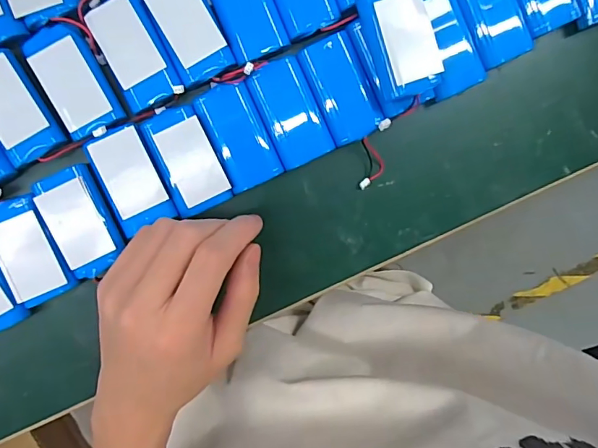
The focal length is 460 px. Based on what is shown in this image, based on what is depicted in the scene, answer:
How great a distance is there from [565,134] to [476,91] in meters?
0.072

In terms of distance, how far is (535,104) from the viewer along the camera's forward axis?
329 millimetres

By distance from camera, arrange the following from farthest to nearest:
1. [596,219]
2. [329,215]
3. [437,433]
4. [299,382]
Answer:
[596,219]
[299,382]
[329,215]
[437,433]

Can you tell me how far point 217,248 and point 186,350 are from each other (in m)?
0.056

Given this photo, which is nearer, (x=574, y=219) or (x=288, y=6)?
(x=288, y=6)

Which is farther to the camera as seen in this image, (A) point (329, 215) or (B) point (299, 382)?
(B) point (299, 382)

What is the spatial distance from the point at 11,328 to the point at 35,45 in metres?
0.178

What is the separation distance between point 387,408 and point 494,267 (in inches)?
35.83

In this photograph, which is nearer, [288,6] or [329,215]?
[288,6]

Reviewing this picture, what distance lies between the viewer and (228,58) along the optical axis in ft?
0.927

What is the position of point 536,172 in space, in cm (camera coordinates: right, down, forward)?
(16.6, -3.7, 33.4)

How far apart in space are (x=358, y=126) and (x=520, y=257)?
964 millimetres

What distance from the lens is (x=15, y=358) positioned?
295mm

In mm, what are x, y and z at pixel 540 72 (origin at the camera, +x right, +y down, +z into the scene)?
(165, -105, 324)

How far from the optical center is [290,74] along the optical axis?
29.2cm

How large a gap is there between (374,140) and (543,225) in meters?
0.978

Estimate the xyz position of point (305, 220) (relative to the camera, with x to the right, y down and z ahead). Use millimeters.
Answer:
(4, -3, 318)

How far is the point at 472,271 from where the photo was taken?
1.117 metres

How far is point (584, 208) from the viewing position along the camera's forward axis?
44.25 inches

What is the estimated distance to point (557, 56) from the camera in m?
0.325

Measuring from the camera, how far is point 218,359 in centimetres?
26.4

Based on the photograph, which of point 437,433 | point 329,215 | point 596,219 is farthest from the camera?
point 596,219

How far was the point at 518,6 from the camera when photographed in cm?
30.4
